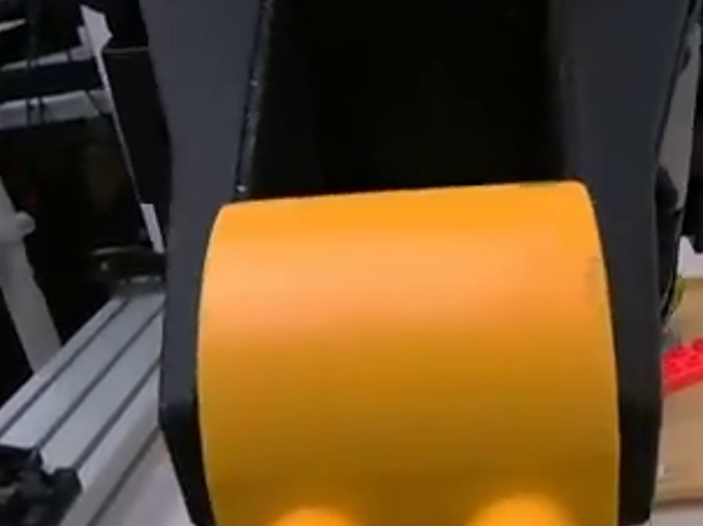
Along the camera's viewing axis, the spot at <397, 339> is 6.7 centimeters out.
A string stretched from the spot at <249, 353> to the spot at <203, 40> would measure 5.1 centimeters.
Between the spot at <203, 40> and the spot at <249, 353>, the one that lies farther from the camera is the spot at <203, 40>.
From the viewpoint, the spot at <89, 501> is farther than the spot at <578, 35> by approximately 45.7 centimeters.
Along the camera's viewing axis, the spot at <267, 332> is 6.8 centimeters out.
